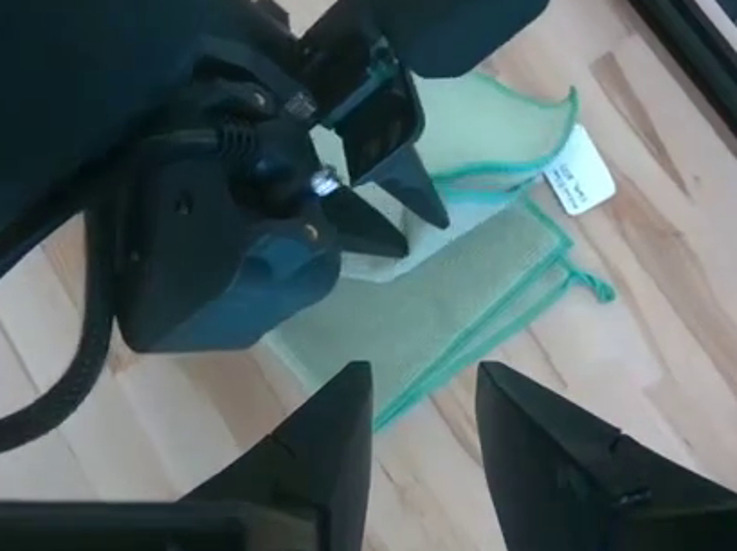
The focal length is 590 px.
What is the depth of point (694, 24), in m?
0.357
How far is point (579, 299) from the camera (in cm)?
35.0
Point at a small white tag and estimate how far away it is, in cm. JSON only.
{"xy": [575, 171], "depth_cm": 35.8}
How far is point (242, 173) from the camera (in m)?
0.127
